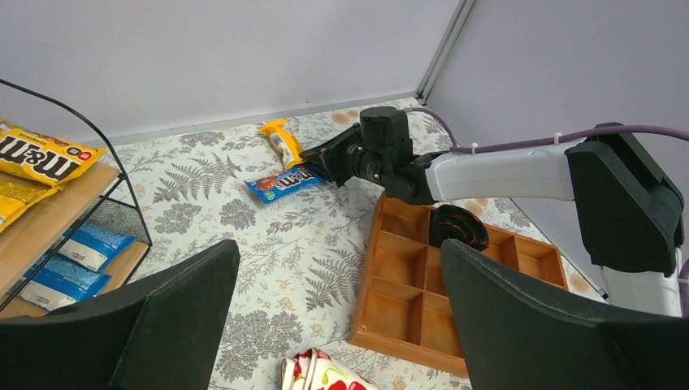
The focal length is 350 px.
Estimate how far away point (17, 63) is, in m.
0.472
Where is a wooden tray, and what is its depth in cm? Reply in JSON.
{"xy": [403, 325], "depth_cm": 52.0}
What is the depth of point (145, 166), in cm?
58.9
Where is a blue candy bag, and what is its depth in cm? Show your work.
Position in the image: (297, 178)
Opposite edges: (256, 193), (316, 173)
Size in pixels = √((316 - 256)² + (193 - 173)²) = 63 px
Physical size ≈ 11.3 cm
Distance = focal length × physical size / size in pixels = 350 × 11.3 / 63 = 62.8 cm
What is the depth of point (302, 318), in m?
0.495
